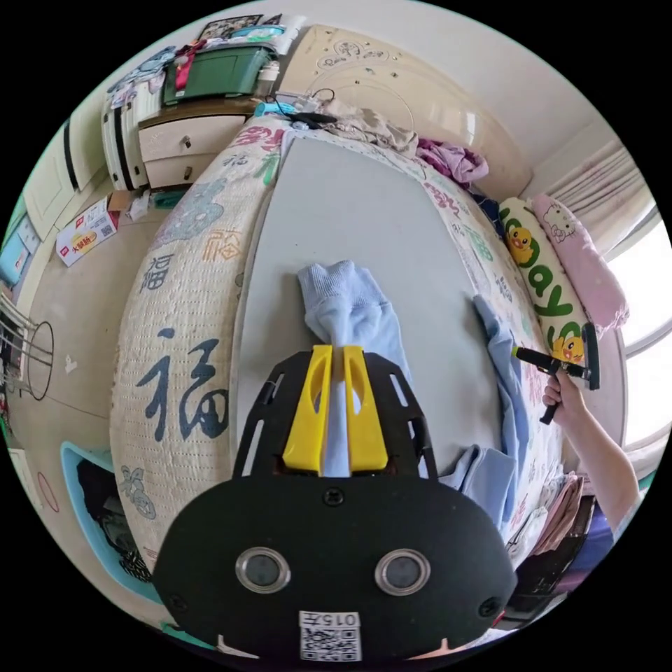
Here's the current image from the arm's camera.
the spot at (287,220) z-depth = 31.6 cm
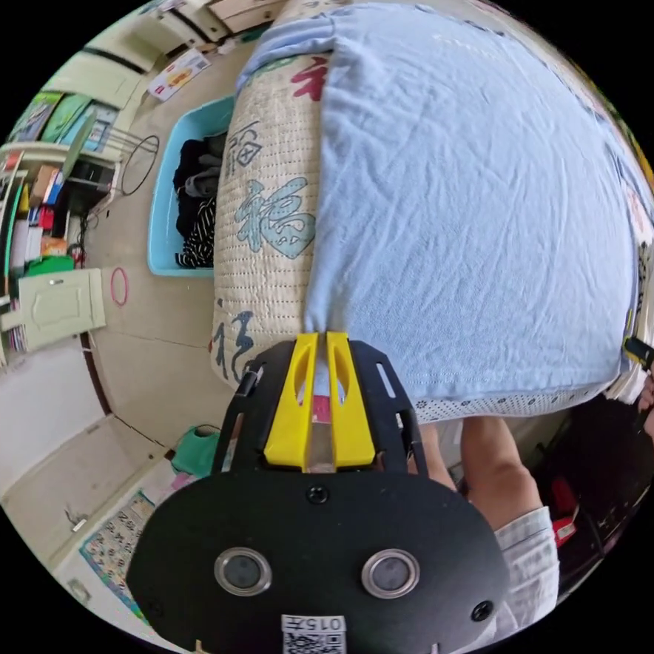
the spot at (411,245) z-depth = 17.7 cm
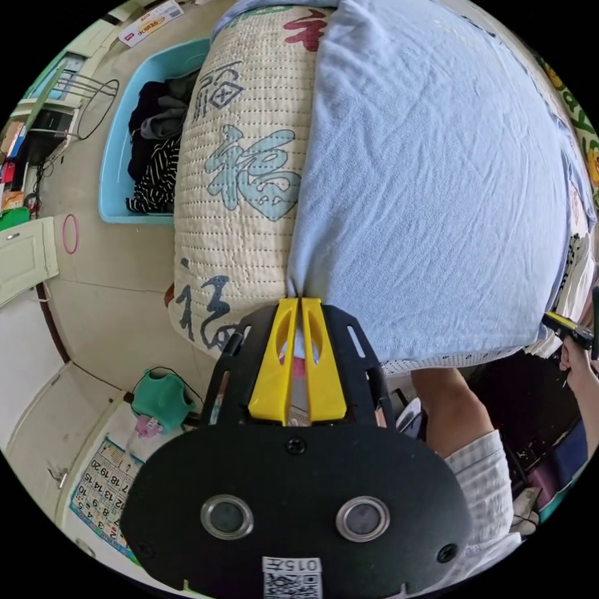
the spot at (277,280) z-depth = 19.4 cm
